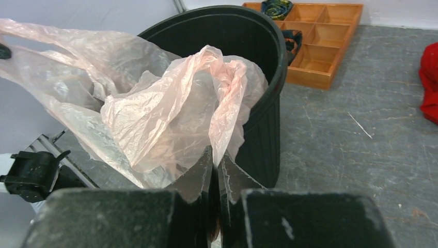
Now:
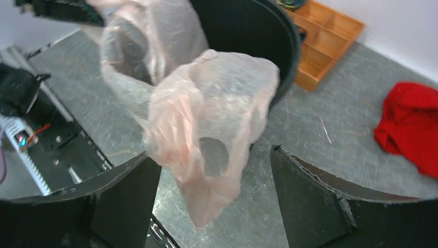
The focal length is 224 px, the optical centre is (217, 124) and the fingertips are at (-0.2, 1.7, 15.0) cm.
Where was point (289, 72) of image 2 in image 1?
[277, 66]
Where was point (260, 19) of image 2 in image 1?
[238, 30]
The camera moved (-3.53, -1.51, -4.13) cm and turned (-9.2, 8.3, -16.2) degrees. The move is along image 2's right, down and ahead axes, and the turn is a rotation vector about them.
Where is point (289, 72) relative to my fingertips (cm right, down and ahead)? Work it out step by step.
Same point in image 1: (277, 66)
Lens distortion: small
With the camera's turn undone = (277, 66) rotated by (9.2, -8.3, 16.2) degrees = (265, 44)
Disparity in y = 44 - 72 = -28 px
Pixels from centre = 44 - 124 = -80 px
Depth = (focal length * move down - pixels from centre * move ahead) / disparity = (224 * (-1.51) - (-80) * (-4.13)) / (-28) = (-338.24 - 330.4) / (-28) = -668.64 / (-28) = 23.9 cm
Right of the camera = (x - centre x) * depth / focal length = (289 - 217) * 23.9 / 224 = 7.7 cm
Down from the camera = (y - centre y) * depth / focal length = (72 - 124) * 23.9 / 224 = -5.5 cm
From the fingertips = (right, down, depth) - fingertips = (7.7, -5.5, 23.9) - (-0.2, 1.7, 15.0) = (7.9, -7.2, 8.9) cm
Would closing now pinch that exact spot? no
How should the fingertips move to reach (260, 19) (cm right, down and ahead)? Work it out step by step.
Same point in image 1: (238, 30)
Lens distortion: small
With the camera's turn undone = (238, 30) rotated by (9.2, -8.3, 16.2) degrees = (239, -8)
Disparity in y = -8 - 19 = -27 px
Pixels from centre = -8 - 124 = -132 px
Depth = (focal length * move down - pixels from centre * move ahead) / disparity = (224 * (-1.51) - (-132) * (-4.13)) / (-27) = (-338.24 - 545.16) / (-27) = -883.4 / (-27) = 32.7 cm
Right of the camera = (x - centre x) * depth / focal length = (260 - 217) * 32.7 / 224 = 6.3 cm
Down from the camera = (y - centre y) * depth / focal length = (19 - 124) * 32.7 / 224 = -15.3 cm
From the fingertips = (right, down, depth) - fingertips = (6.3, -15.3, 32.7) - (-0.2, 1.7, 15.0) = (6.5, -17.0, 17.7) cm
Would closing now pinch that exact spot? no
